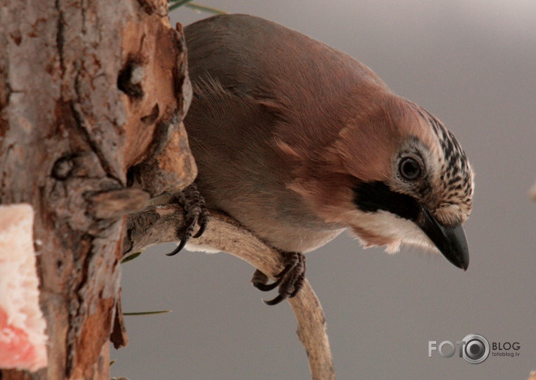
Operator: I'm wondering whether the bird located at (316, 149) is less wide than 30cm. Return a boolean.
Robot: true
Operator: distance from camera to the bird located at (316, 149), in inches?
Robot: 16.0in
